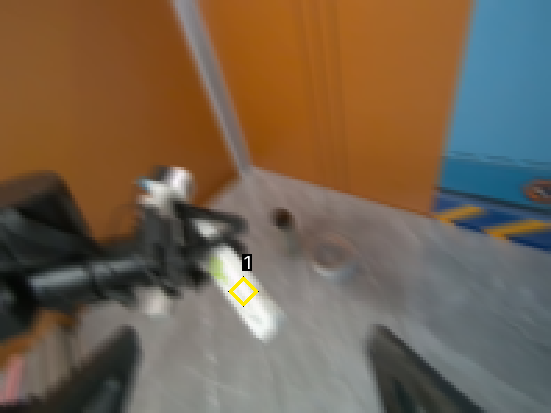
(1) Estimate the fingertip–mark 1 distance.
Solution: 14.7 centimetres
